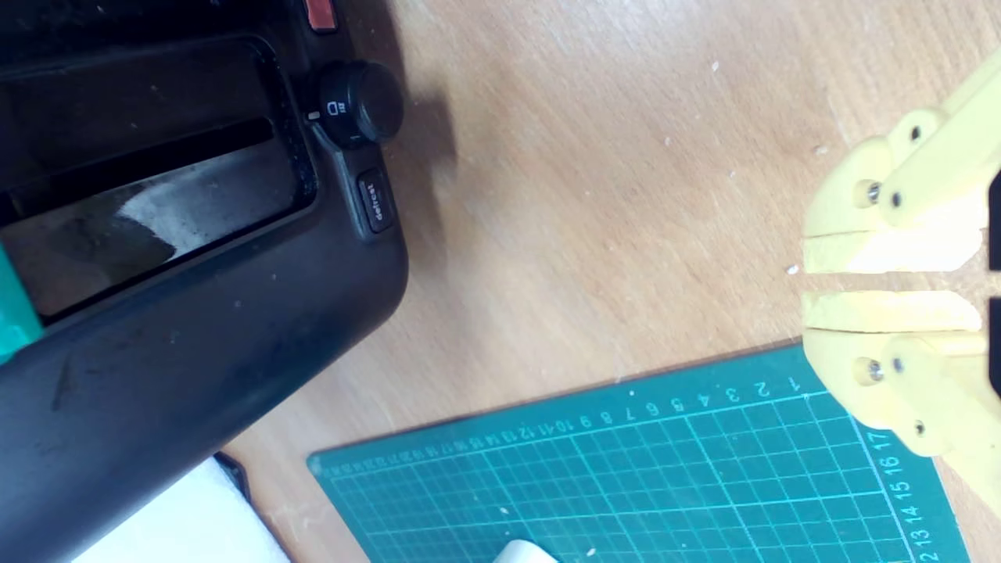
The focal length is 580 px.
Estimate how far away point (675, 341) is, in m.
0.297
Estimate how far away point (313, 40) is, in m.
0.248
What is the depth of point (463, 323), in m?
0.364
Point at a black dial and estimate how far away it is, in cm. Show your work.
Position in the image: (360, 87)
Edges: (320, 111), (402, 96)
Apparent size = sqrt((402 - 320)^2 + (111 - 96)^2) = 83 px
Physical size: about 3.8 cm
Distance = focal length * physical size / apparent size = 580 * 3.8 / 83 = 26.6 cm
